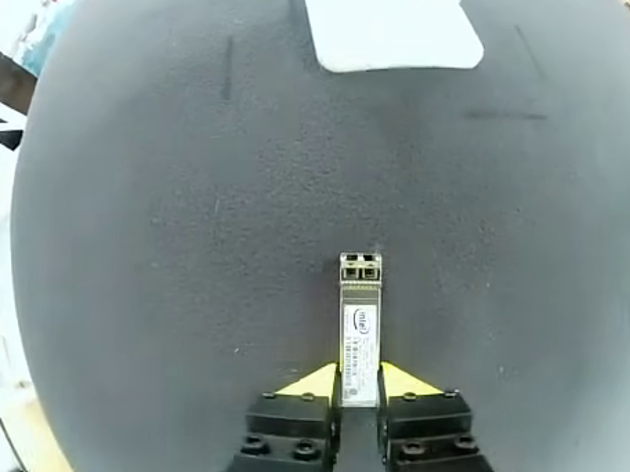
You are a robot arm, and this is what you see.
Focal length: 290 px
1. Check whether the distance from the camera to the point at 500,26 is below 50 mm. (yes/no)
no
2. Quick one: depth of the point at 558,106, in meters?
The point at 558,106 lies at roughly 0.107 m from the camera.
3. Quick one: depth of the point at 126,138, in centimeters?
Measured from the camera, the point at 126,138 is 11.5 cm away.
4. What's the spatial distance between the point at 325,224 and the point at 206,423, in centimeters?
The straight-line distance between the point at 325,224 and the point at 206,423 is 10.1 cm.
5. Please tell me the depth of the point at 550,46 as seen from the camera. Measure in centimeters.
Measured from the camera, the point at 550,46 is 11.0 cm away.
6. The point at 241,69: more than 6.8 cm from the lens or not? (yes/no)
yes
